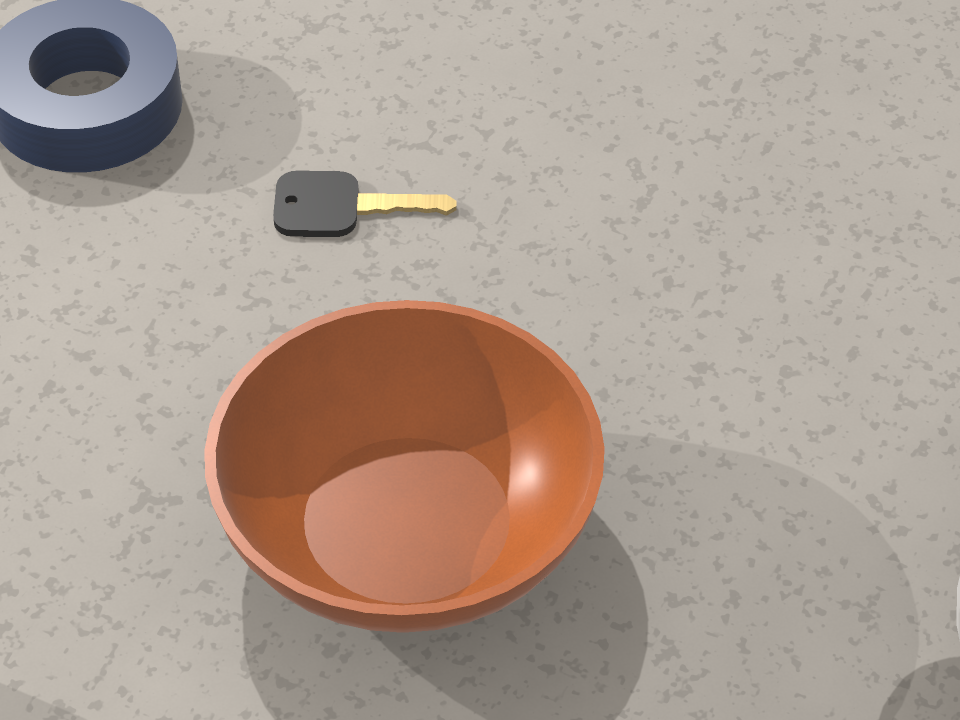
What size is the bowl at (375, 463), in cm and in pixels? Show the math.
Actual size ≈ 10.6 cm
Edges: (205, 452), (601, 479)
Size in the image = √((601 − 205)² + (479 − 452)²) = 397 px
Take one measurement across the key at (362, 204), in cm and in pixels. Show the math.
Actual size ≈ 5.6 cm
Edges: (274, 204), (455, 204)
Size in the image = 455 − 274 = 181 px
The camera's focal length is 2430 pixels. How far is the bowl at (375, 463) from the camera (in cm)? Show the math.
Depth = focal length × actual size / size in the image = 2430 × 10.6 / 397 = 64.9 cm
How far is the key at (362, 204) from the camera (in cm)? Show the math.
Depth = focal length × actual size / size in the image = 2430 × 5.6 / 181 = 75.2 cm
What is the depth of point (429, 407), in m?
0.691
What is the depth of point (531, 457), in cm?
67.7
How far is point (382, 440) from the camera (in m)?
0.690
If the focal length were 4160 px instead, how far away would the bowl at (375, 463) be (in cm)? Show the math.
Depth = focal length × actual size / size in the image = 4160 × 10.6 / 397 = 111.1 cm
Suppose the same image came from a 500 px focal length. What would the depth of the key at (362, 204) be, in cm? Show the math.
Depth = focal length × actual size / size in the image = 500 × 5.6 / 181 = 15.5 cm
